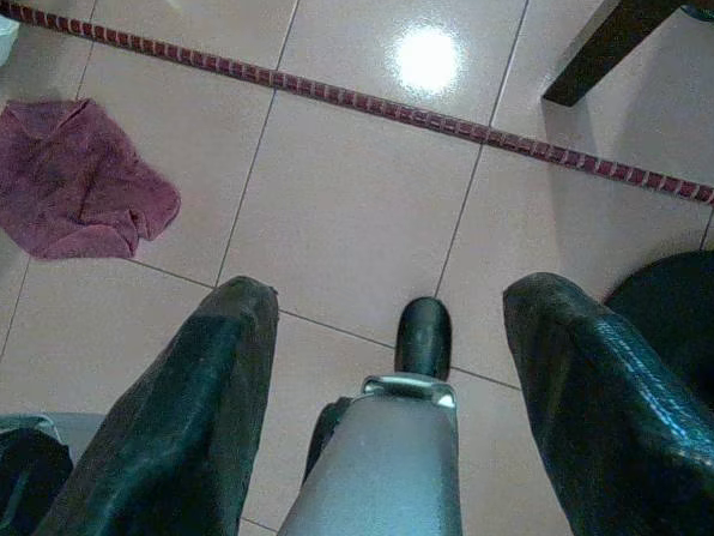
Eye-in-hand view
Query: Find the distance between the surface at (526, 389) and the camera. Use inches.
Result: Around 3.6 inches
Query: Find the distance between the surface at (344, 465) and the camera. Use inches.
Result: Around 8.1 inches
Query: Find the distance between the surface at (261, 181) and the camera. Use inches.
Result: Around 27.5 inches
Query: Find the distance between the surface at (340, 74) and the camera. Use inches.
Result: Around 26.3 inches
